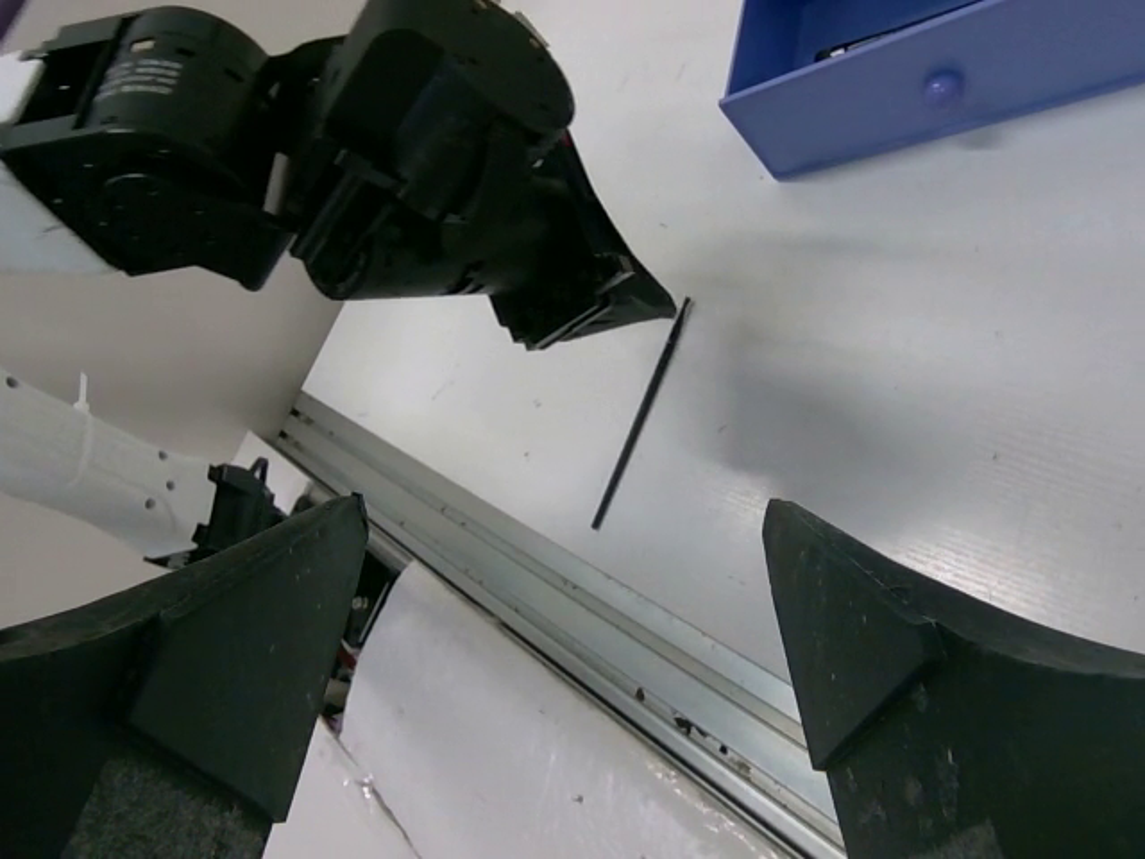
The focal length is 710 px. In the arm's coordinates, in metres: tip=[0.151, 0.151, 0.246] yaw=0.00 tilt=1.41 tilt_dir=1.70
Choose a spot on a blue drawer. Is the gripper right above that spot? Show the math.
Blue drawer: at (836, 81)
Spot straight below the gripper: (913, 662)
Offset right in the picture ~ 0.041 m (measured in the arm's xy plane; from this camera angle, the point appears left of the landing spot)
Offset up in the picture ~ 0.283 m
Picture right, in the arm's axes = (cos(yaw), sin(yaw)) = (cos(0.00), sin(0.00)) = (1.000, 0.000)
Picture up, in the arm's axes = (-sin(yaw), cos(yaw)) = (0.000, 1.000)
Move = offset right * picture right + offset up * picture up = 0.041 * (1.000, 0.000) + 0.283 * (0.000, 1.000) = (0.041, 0.283) m
Target = tip + move = (0.151, 0.151) + (0.041, 0.283) = (0.192, 0.434) m
Length of the move = sqrt(0.041**2 + 0.283**2) = 0.286 m
Lined up (within 0.02 m)? 0.286 >= 0.02, so no
